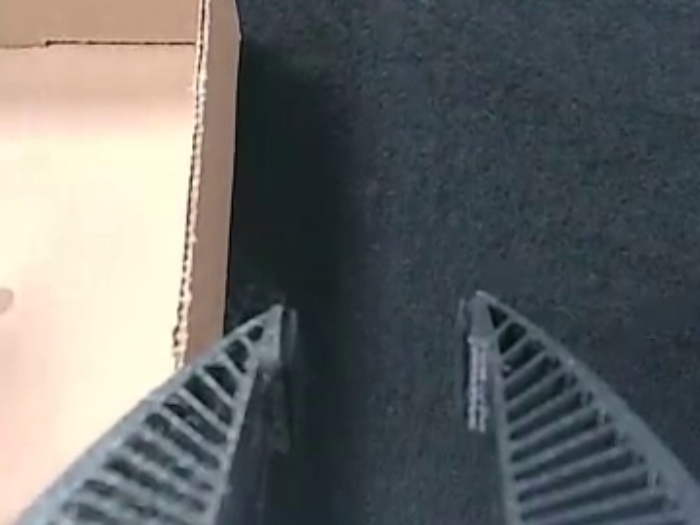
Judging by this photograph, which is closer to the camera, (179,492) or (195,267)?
(179,492)

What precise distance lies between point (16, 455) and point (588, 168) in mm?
147

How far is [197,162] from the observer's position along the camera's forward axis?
161mm

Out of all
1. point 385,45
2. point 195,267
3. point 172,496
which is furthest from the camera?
point 385,45

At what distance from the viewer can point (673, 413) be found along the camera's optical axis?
19.2 centimetres

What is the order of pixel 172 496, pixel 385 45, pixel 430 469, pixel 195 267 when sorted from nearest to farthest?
1. pixel 172 496
2. pixel 195 267
3. pixel 430 469
4. pixel 385 45

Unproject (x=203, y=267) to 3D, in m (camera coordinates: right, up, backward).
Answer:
(-0.027, -0.001, -0.162)

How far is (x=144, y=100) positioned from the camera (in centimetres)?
22.4

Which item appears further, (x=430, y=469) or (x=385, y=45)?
(x=385, y=45)

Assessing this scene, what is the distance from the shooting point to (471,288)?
0.206 meters

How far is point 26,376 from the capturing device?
199 millimetres

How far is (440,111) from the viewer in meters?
0.225

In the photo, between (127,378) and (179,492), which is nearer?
(179,492)

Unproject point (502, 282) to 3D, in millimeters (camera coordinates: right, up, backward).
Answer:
(36, -5, -206)

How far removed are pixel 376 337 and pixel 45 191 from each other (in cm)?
8.8

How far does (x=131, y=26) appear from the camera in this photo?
0.223 meters

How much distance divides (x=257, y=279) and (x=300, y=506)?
0.053 metres

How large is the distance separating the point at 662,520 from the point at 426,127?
5.76 inches

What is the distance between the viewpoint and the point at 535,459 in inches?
4.00

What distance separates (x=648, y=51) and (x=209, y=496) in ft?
0.592

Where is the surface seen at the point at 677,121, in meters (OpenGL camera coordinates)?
(0.084, 0.036, -0.221)

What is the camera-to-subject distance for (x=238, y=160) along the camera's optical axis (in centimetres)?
22.2

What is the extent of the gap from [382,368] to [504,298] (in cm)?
3.3
